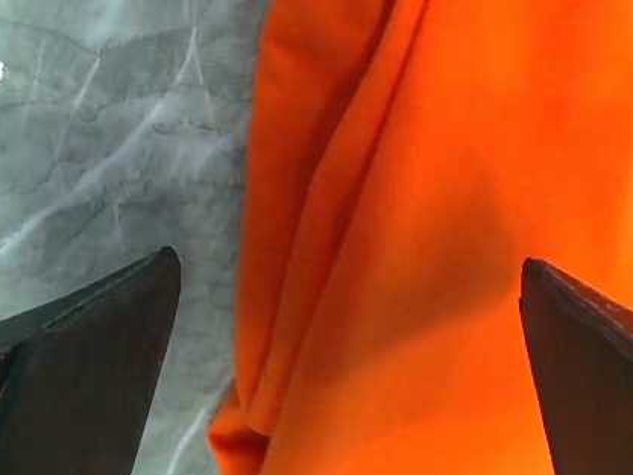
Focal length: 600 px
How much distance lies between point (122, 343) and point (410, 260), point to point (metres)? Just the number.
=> 0.070
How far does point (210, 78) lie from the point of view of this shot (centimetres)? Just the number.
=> 14.1
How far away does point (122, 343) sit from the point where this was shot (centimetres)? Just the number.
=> 12.2
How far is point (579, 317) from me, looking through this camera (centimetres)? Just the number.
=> 10.4
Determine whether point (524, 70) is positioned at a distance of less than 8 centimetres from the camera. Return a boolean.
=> false
